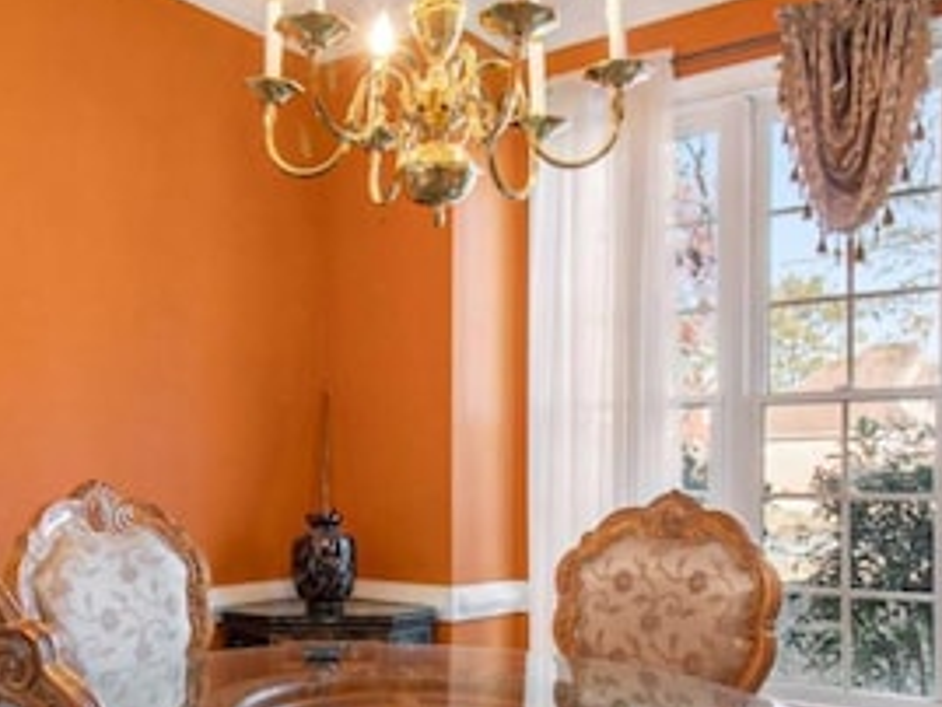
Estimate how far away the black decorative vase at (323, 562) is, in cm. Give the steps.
Edge pixels: (324, 508), (324, 614)
Actual span ≈ 34.0 cm
Span in pixels = 614 - 508 = 106 px
Focal length ≈ 1060 px
Depth = focal length × actual span / span in pixels = 1060 × 34.0 / 106 = 340.0 cm
